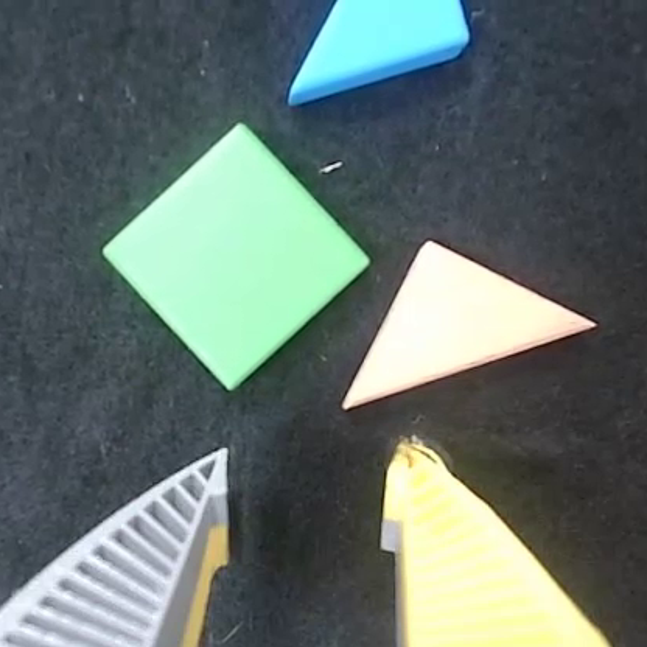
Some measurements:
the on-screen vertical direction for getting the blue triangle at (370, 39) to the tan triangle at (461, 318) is down
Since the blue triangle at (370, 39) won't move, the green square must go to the right in the image to meet it.
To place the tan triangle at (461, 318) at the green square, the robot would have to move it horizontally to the left in the image.
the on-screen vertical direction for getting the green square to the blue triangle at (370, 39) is up
